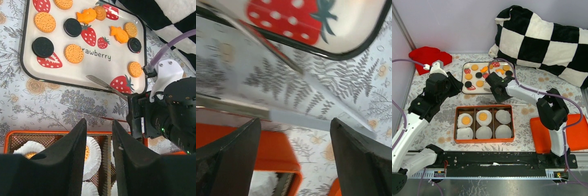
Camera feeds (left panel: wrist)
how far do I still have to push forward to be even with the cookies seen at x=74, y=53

11.1 in

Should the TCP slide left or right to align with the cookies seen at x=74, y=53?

left

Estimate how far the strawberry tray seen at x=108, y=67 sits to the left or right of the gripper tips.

right by 0.7 in

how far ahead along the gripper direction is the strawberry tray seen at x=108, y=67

11.7 in

